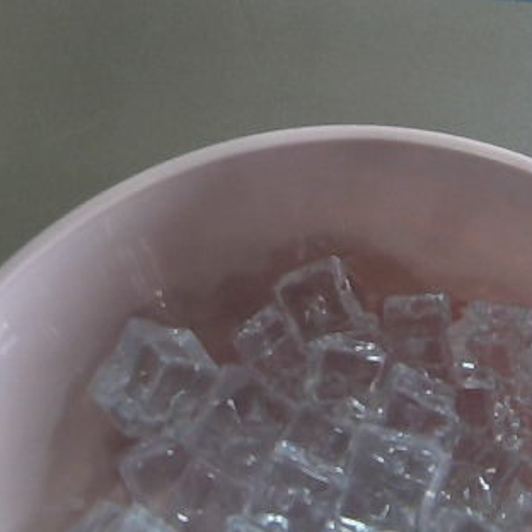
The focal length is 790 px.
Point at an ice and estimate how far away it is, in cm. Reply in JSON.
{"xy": [150, 384], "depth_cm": 20.7}
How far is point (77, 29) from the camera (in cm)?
28.1
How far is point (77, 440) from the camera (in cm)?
20.5
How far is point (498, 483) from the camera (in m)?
0.202
